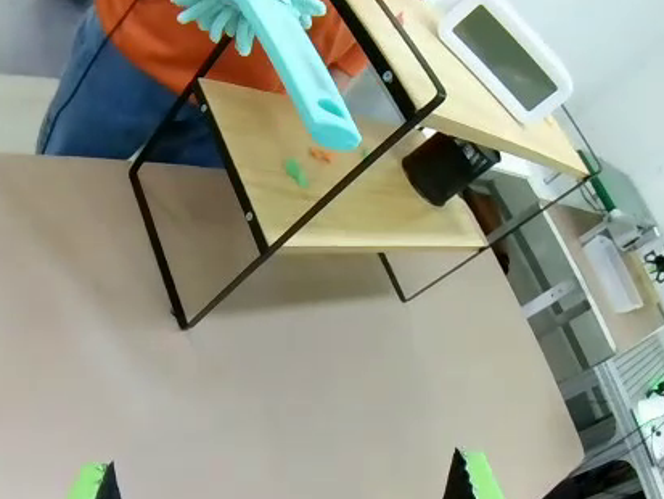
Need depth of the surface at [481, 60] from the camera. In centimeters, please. Roughly 52.8 cm.
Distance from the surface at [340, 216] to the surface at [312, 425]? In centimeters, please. Roughly 23.4 cm.
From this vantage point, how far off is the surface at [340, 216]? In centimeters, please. Roughly 58.5 cm.
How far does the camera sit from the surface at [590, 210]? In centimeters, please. Roughly 243.2 cm.
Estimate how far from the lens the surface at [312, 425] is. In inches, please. Roughly 24.7 in.
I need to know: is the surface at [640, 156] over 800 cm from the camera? No.
